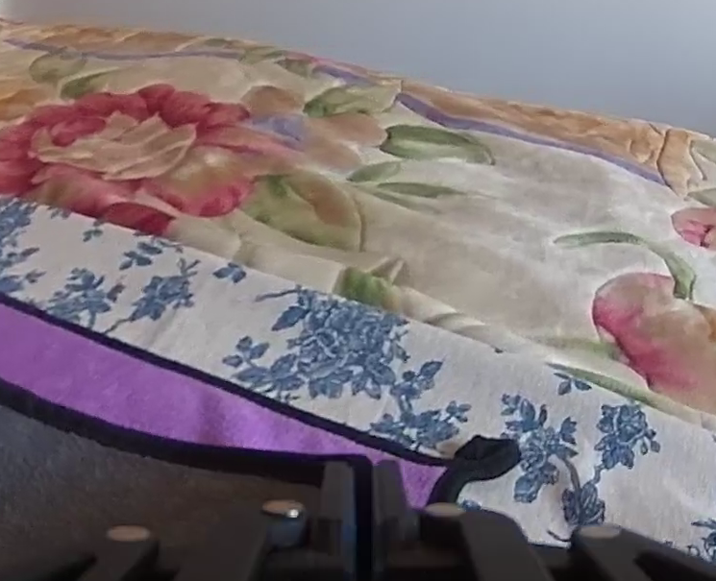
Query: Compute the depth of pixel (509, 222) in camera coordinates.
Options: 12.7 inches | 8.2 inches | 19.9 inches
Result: 19.9 inches
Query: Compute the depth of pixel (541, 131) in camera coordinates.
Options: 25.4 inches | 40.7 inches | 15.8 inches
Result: 25.4 inches
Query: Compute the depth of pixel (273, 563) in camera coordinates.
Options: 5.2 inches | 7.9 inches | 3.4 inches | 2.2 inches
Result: 3.4 inches
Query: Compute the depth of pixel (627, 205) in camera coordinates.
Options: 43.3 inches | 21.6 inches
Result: 21.6 inches
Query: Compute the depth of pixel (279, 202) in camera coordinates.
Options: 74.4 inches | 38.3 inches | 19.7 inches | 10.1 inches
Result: 19.7 inches
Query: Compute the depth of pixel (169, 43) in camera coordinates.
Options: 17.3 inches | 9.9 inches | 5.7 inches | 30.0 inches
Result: 30.0 inches
